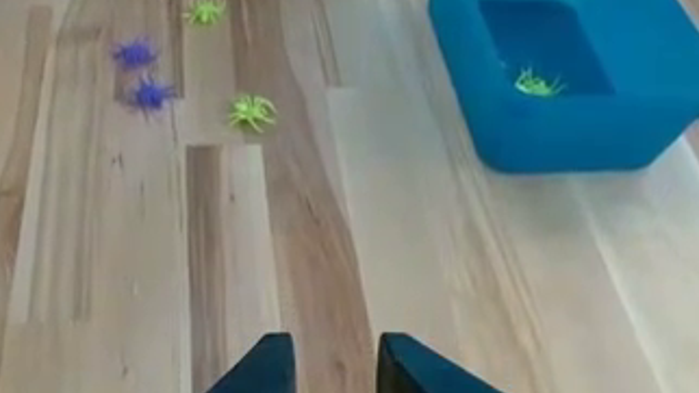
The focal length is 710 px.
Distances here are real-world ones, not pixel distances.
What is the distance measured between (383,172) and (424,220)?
1.56 inches

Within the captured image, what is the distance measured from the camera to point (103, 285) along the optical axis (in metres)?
0.341

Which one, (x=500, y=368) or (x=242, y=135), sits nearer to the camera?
(x=500, y=368)

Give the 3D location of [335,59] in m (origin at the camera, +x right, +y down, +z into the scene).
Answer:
(-0.010, -0.090, 0.475)

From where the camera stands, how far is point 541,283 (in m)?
0.380

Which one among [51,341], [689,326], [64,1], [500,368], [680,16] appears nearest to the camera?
[51,341]

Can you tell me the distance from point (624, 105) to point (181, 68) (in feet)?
0.857

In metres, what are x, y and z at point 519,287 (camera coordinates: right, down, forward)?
(0.088, 0.048, 0.377)

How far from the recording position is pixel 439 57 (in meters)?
0.490

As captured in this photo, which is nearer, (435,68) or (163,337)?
(163,337)

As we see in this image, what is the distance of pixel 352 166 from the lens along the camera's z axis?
0.416m

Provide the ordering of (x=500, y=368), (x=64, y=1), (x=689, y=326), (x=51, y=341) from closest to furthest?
(x=51, y=341) < (x=500, y=368) < (x=689, y=326) < (x=64, y=1)

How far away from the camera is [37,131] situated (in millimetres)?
401

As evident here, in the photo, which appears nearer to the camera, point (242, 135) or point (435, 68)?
point (242, 135)

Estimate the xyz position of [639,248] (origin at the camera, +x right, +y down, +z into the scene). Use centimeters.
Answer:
(15.9, 2.9, 40.4)

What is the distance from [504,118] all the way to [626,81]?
128 mm

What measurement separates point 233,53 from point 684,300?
30.5 cm

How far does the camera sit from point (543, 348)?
13.95 inches

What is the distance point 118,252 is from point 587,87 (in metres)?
0.319

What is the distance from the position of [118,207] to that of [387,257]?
0.487 ft

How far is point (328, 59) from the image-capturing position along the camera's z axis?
1.556ft

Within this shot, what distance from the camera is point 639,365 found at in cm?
35.6

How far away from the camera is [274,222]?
0.382m
